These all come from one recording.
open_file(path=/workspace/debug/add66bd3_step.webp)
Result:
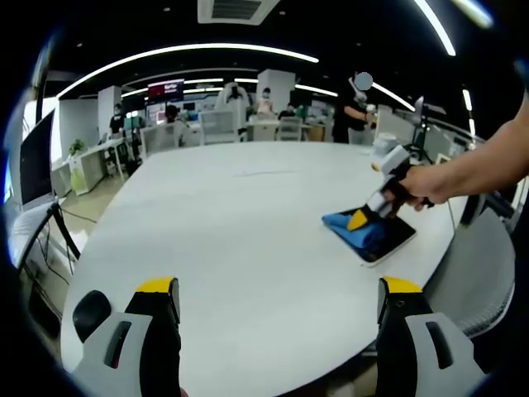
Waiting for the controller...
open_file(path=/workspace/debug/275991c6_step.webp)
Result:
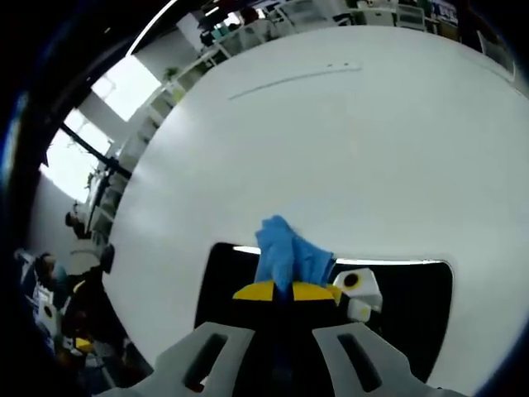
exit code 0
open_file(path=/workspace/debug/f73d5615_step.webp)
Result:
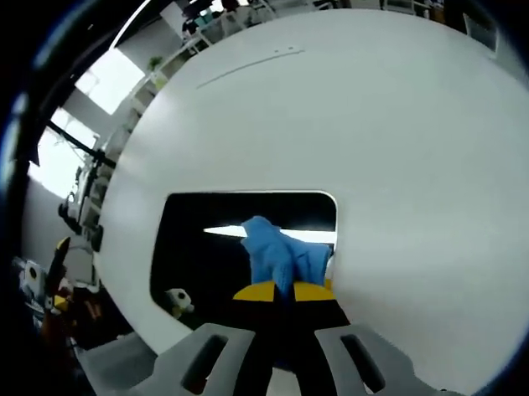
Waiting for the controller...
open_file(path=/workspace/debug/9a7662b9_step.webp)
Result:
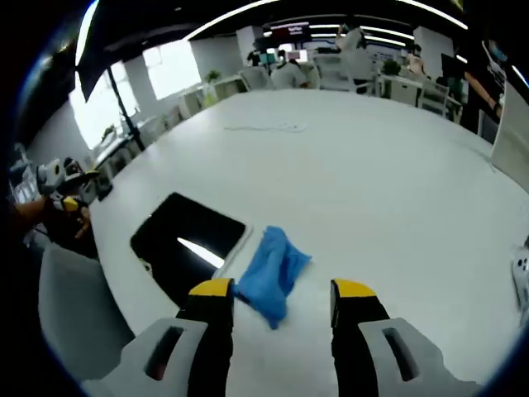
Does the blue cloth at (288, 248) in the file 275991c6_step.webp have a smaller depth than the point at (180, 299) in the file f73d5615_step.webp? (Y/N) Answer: Y
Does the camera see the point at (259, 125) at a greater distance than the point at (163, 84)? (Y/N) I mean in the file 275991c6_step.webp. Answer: N
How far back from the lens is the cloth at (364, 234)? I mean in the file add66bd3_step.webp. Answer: About 0.292 metres
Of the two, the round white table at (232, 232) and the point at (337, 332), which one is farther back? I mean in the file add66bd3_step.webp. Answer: The round white table at (232, 232)
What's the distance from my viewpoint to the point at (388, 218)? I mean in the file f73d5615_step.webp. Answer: About 0.114 metres
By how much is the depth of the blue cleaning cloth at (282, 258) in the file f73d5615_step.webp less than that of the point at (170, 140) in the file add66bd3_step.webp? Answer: 1.620 metres
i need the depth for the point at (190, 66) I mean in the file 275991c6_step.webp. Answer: About 2.495 metres
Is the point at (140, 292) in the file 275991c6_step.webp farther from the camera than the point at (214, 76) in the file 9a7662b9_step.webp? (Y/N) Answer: N
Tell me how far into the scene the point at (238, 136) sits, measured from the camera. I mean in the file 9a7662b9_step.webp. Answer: About 0.503 metres
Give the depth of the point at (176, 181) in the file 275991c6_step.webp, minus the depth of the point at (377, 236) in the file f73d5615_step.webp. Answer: 0.168 metres
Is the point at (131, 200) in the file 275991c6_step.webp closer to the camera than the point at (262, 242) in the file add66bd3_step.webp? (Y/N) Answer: N
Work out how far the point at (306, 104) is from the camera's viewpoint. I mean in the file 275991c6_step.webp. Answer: About 0.224 metres
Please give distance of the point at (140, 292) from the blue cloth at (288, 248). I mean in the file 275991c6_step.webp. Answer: About 0.297 metres
